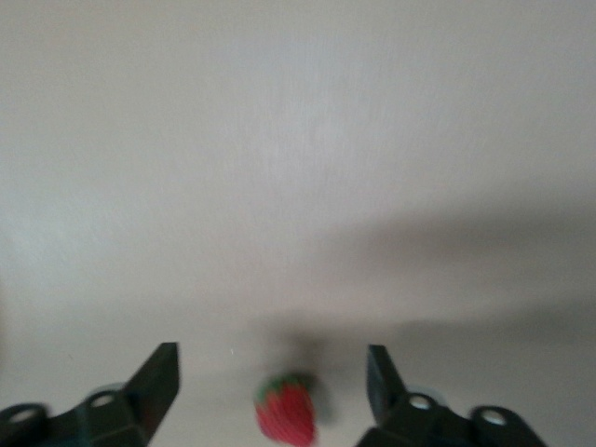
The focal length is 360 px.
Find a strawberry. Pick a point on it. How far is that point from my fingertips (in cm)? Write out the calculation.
Where the fingertips would meet: pixel (276, 356), depth ≈ 16.4 cm
Strawberry: pixel (282, 402), depth ≈ 18.7 cm
Forward = object depth - fingertip depth = 18.7 - 16.4 = 2.3 cm
Right of the fingertips ≈ 0.2 cm
Down from the fingertips ≈ 3.3 cm
Straight-line distance = √(forward² + right² + down²) = √(2.3² + 0.2² + 3.3²) = 4.0 cm
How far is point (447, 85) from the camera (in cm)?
16.6
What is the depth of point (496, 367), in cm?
17.4
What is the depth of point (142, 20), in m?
0.205
